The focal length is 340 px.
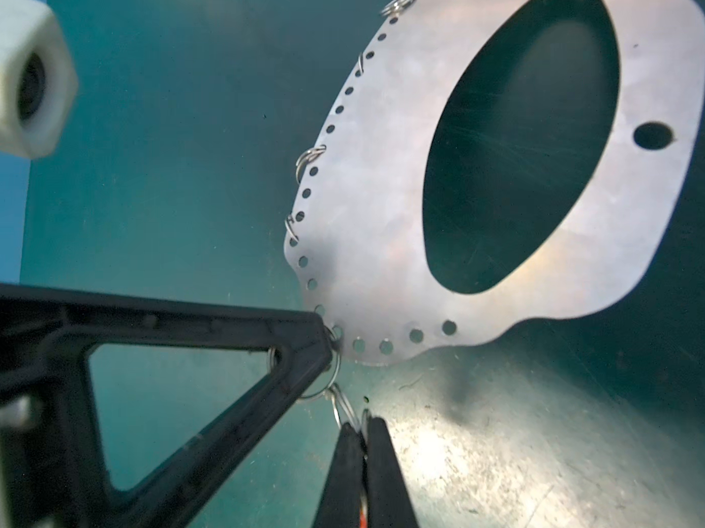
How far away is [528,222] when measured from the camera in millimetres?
135

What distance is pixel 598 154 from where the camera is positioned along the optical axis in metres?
0.121

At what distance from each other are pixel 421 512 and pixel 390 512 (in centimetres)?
11.5

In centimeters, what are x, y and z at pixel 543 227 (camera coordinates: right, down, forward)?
(7.5, -1.4, 13.2)

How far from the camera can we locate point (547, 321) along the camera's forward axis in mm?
132

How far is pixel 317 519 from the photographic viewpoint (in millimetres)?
66

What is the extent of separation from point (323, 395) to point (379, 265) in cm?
8.4

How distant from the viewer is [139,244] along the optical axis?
29.7cm

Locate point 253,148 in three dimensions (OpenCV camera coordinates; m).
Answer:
(-0.064, -0.071, 0.220)

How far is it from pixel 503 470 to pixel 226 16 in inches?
11.93

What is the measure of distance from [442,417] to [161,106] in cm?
30.1

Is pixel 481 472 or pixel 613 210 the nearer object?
pixel 613 210

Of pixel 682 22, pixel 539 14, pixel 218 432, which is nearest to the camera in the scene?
pixel 218 432

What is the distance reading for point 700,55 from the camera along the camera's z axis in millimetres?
102

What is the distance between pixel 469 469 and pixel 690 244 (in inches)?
4.45

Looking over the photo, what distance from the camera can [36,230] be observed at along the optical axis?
1.418 ft

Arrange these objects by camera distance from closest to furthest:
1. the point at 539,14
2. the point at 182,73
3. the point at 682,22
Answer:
the point at 682,22 < the point at 539,14 < the point at 182,73

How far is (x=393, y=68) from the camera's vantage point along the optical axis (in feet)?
0.483

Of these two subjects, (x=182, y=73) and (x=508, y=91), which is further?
(x=182, y=73)

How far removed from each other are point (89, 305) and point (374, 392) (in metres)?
0.134

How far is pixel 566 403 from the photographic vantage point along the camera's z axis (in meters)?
0.129

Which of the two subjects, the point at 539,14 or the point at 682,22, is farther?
the point at 539,14

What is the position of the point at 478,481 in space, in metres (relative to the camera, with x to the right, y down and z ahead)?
(0.053, 0.084, 0.147)
